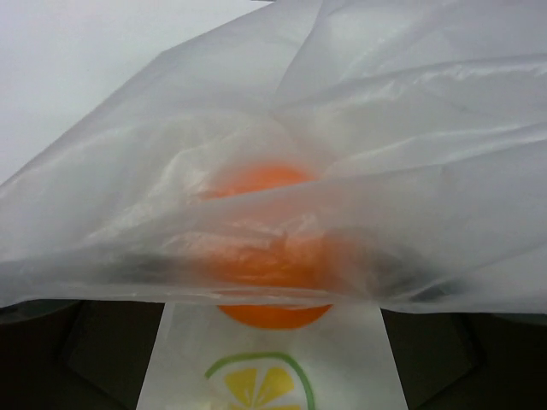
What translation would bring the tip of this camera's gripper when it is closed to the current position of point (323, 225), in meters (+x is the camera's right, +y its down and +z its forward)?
(0.030, -0.008, 0.044)

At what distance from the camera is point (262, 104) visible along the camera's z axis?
224 mm

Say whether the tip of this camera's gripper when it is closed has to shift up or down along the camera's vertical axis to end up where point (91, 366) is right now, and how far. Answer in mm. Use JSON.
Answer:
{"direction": "down", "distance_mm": 20}

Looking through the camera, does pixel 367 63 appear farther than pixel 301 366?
Yes

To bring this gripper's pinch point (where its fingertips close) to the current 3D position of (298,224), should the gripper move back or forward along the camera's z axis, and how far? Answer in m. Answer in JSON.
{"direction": "forward", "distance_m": 0.044}

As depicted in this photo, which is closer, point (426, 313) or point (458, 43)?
point (426, 313)

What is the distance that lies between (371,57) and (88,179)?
0.202 meters

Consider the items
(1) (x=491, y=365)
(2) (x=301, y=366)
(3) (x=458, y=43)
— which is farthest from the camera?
(3) (x=458, y=43)

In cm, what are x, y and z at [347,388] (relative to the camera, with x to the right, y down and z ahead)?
(3.8, 9.2, 16.6)

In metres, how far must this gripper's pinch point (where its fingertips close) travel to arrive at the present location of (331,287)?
0.051

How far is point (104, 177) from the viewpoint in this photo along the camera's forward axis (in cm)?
22.0

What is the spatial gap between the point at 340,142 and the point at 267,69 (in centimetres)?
7.0

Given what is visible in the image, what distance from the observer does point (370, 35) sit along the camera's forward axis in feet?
0.708

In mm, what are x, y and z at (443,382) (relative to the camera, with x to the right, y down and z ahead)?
(44, 45, 84)

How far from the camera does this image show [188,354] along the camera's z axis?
0.587ft

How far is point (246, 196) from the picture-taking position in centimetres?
19.4

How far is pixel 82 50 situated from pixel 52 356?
0.241 metres

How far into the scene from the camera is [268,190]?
0.195 metres

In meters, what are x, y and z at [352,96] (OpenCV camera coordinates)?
(0.053, -0.069, 0.216)

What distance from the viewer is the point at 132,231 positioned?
204mm

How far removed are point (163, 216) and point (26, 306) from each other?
126 millimetres

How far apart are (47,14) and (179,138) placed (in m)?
0.155

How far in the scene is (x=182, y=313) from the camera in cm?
18.4

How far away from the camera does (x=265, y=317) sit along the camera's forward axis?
0.176 m

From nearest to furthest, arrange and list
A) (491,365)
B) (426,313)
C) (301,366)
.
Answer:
(491,365) → (426,313) → (301,366)

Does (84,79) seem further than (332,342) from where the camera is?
Yes

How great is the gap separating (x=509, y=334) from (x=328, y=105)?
17.9 cm
